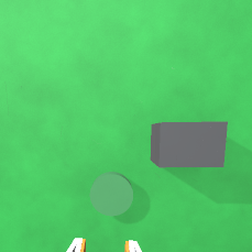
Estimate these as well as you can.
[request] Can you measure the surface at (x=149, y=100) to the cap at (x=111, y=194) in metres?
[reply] 0.088 metres
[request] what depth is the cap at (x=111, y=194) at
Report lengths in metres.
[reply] 0.190 metres
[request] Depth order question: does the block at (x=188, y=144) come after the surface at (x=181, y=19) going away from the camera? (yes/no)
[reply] No
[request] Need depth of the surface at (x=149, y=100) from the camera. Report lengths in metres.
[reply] 0.209 metres
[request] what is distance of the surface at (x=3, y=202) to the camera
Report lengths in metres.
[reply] 0.196 metres
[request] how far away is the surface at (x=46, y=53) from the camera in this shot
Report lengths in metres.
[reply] 0.206 metres
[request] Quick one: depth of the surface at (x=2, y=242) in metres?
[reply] 0.194 metres
